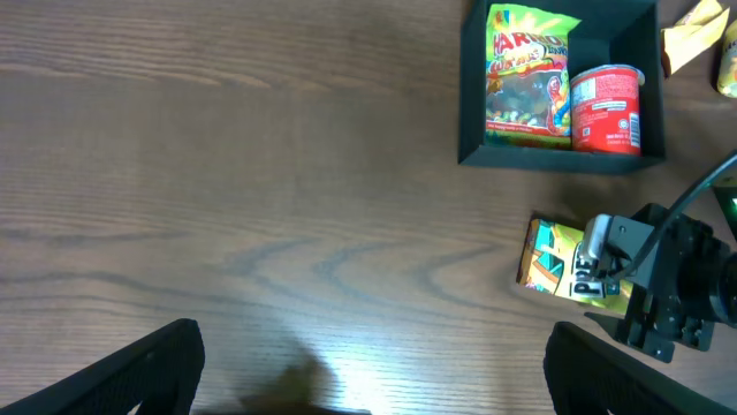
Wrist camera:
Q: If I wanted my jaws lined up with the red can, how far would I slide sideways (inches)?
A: right: 9.9
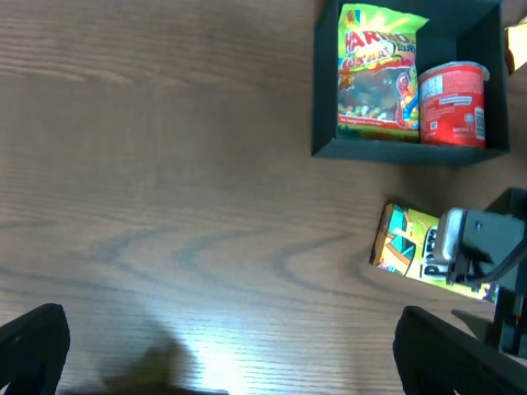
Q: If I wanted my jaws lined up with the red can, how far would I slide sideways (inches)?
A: right: 9.9
